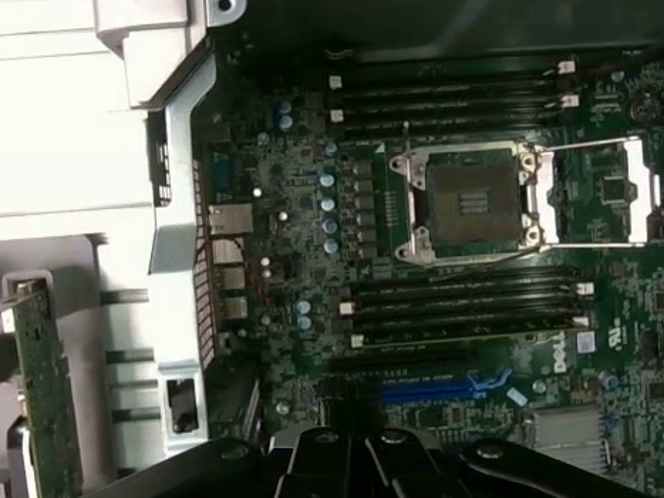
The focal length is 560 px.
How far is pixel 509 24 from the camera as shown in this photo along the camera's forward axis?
0.980 feet

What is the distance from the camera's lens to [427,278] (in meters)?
0.355

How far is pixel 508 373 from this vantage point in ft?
1.150

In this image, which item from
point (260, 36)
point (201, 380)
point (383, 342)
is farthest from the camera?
point (383, 342)

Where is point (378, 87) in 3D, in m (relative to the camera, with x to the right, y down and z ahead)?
(0.029, -0.100, 0.344)

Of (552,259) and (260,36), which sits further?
(552,259)

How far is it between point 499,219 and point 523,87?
8.4 cm

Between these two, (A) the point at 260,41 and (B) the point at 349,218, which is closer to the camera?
(A) the point at 260,41

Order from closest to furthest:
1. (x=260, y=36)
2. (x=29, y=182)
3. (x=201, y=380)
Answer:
(x=201, y=380) → (x=260, y=36) → (x=29, y=182)

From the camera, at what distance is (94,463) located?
1.217ft

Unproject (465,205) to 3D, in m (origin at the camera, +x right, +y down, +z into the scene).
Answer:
(0.084, -0.028, 0.353)

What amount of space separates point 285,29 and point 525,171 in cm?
17.6

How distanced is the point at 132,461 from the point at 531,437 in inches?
10.35

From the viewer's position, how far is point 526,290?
35.8 cm

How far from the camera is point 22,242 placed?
0.361 metres

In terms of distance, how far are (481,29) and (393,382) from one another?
0.217m

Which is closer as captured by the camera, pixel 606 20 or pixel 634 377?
pixel 606 20

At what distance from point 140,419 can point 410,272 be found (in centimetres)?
20.5

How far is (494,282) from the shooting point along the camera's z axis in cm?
35.7

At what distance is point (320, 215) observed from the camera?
1.151 ft

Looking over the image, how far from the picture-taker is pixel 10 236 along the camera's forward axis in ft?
1.196

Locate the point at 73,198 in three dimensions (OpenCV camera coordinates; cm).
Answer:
(-17.1, -3.4, 36.5)

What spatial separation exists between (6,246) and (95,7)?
22.4 cm
